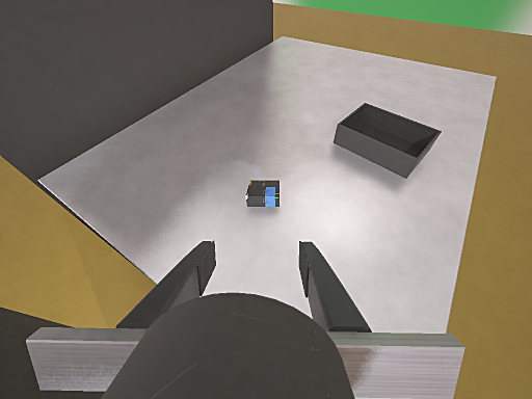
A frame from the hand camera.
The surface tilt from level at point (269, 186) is 24°.
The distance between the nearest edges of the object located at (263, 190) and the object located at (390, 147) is 180 millimetres.
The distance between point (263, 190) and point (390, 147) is 273 millimetres.
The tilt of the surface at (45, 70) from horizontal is 90°.
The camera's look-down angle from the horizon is 52°.
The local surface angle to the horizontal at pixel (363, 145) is 90°.
